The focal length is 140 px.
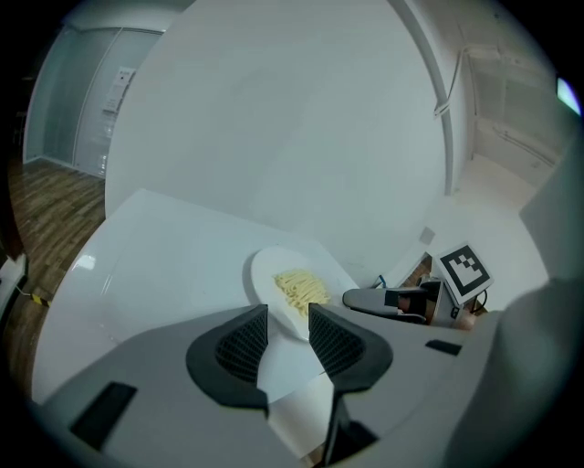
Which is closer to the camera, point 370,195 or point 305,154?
point 305,154

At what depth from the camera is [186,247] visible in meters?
0.134

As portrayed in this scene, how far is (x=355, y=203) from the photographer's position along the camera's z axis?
56.5 cm

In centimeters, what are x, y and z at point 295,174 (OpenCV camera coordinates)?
(1.1, -18.7, 39.5)

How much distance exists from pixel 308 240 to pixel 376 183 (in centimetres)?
43.5

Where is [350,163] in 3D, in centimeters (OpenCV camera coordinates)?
(21.2, -26.1, 43.9)

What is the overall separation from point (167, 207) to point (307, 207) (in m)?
0.405

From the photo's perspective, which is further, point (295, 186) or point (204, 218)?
point (295, 186)

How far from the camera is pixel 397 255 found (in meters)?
1.284

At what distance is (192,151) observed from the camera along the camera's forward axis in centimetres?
25.0

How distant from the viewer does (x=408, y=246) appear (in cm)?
131.5

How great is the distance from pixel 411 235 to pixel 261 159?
1571mm

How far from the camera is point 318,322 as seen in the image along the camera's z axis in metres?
0.094

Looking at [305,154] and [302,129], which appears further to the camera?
[305,154]

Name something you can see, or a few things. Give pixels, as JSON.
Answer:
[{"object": "plate", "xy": [266, 275]}]

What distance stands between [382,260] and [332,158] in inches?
44.02

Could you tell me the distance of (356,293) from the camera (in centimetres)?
16.4

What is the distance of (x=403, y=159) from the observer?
0.523m
